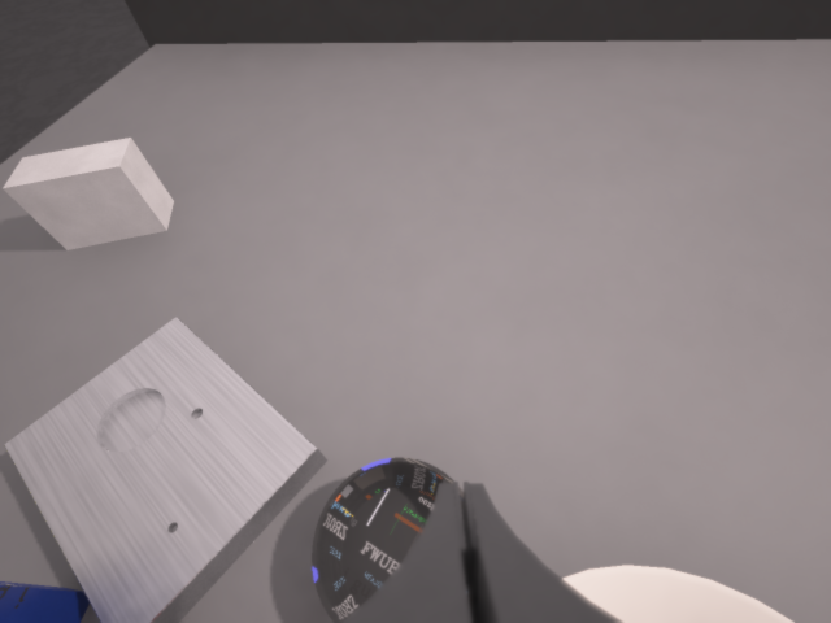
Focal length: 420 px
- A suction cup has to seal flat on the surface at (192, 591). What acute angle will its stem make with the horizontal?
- 1 deg
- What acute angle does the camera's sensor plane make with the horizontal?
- 37 deg
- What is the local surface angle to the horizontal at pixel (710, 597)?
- 30 deg
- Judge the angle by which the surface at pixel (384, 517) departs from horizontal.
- 0 deg
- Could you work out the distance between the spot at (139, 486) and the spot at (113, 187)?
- 21.9 centimetres
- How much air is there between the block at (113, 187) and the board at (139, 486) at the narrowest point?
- 11.7 centimetres
